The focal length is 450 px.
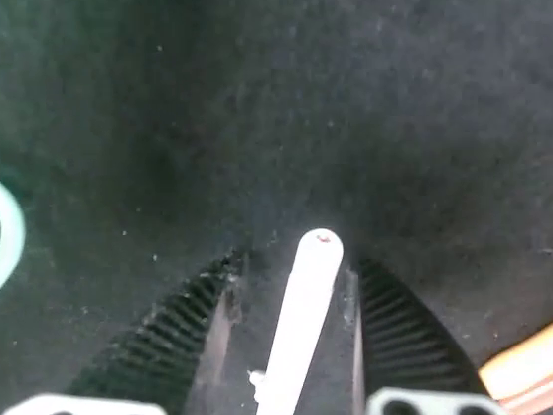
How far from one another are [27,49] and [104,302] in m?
0.080

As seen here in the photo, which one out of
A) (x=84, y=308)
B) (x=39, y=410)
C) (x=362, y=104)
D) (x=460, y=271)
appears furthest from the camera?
(x=84, y=308)

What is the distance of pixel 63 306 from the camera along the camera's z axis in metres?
0.150

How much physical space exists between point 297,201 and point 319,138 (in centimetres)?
1.8

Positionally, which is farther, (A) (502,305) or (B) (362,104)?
(A) (502,305)

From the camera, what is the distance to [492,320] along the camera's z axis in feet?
0.426

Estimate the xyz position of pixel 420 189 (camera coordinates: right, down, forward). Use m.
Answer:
(0.035, -0.004, 0.107)

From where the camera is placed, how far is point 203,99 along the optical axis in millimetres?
101

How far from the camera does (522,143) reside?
99 millimetres

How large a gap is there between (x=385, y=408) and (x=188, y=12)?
83 mm

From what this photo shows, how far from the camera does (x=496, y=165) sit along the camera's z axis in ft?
0.335

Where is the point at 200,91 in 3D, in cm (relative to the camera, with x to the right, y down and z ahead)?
(-1.7, -2.6, 10.0)

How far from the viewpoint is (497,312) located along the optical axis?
0.419ft

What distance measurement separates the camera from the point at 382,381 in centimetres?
8.6

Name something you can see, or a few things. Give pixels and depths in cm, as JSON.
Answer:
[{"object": "white pen", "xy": [302, 316], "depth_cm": 13.9}, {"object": "orange pen", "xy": [550, 360], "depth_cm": 12.8}, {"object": "dark bench", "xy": [367, 92], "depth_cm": 9.6}]

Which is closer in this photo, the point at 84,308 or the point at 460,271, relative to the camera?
the point at 460,271

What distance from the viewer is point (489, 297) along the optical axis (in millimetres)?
125

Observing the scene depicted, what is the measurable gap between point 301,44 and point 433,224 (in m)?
0.055
